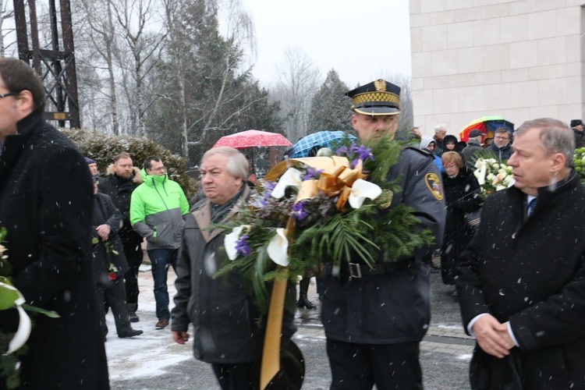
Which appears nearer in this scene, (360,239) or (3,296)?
(3,296)

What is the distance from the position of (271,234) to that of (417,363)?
99 centimetres

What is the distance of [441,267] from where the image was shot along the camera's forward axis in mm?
9938

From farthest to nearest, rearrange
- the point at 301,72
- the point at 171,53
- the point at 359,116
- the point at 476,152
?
the point at 301,72, the point at 171,53, the point at 476,152, the point at 359,116

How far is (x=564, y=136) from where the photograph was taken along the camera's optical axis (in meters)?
3.28

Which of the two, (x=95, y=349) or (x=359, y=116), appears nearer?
(x=95, y=349)

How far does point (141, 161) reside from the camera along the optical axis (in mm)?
14773

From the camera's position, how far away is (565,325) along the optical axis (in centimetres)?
308

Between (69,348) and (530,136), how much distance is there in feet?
7.31

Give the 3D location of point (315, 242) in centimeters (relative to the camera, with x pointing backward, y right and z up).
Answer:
(-337, 11, -23)

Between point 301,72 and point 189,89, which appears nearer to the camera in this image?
point 189,89

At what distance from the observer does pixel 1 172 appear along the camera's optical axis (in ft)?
9.72

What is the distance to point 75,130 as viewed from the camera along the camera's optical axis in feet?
51.3

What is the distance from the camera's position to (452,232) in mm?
9758

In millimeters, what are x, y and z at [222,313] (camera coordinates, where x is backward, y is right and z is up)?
(-3975, -388, -660)

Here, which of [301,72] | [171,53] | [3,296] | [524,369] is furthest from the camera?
[301,72]

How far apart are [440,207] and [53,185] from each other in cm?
188

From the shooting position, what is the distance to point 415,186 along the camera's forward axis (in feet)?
12.0

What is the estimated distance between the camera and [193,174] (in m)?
30.5

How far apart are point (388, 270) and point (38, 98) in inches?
71.9

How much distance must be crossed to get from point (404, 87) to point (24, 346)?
77558 millimetres

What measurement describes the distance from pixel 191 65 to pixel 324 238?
34787 millimetres

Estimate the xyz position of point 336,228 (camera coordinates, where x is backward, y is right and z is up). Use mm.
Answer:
(-3336, 205, -154)
